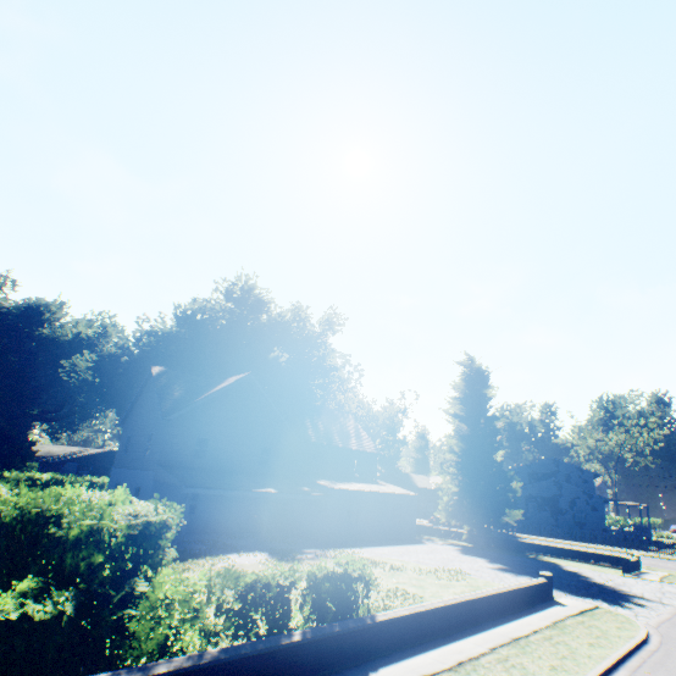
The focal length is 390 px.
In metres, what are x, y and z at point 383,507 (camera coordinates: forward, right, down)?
(30.08, 3.67, 13.58)

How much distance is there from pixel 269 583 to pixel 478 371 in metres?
28.9

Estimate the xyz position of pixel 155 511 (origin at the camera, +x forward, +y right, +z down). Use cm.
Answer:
(786, -365, 355)

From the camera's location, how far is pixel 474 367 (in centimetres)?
3479

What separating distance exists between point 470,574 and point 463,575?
46 centimetres

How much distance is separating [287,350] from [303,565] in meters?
36.1

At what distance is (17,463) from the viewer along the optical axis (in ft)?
183

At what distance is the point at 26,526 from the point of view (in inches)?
392

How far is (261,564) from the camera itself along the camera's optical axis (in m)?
17.2

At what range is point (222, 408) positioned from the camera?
28.5 metres

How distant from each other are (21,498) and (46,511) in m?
2.43

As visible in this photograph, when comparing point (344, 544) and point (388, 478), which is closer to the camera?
point (344, 544)

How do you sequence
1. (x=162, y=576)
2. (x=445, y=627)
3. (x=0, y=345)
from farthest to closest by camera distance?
(x=0, y=345) → (x=445, y=627) → (x=162, y=576)

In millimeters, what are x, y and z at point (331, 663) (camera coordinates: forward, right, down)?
(7646, -129, 6703)

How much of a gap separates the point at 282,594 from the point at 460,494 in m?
25.0

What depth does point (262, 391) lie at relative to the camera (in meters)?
30.5

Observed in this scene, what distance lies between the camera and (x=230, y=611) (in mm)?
7241

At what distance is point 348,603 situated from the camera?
9.05 m

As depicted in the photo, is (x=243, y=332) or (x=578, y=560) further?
(x=243, y=332)

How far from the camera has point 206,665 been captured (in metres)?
6.17

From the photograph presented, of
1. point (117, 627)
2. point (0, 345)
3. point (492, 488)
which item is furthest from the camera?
point (0, 345)

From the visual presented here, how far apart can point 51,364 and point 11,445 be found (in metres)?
16.1

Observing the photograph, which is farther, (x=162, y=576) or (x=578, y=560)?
(x=578, y=560)
